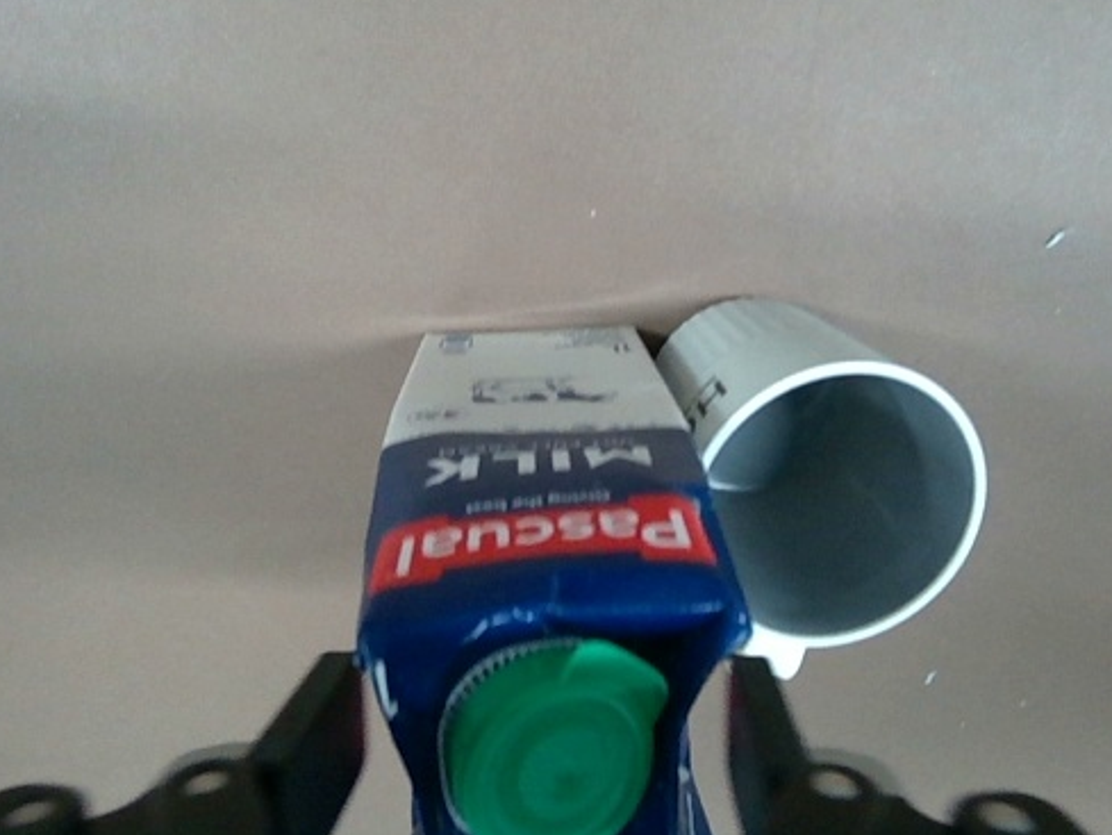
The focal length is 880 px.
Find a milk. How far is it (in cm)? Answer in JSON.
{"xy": [537, 501], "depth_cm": 16.6}
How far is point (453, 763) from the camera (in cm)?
13.6
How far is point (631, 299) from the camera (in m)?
0.304
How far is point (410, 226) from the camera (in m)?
0.290
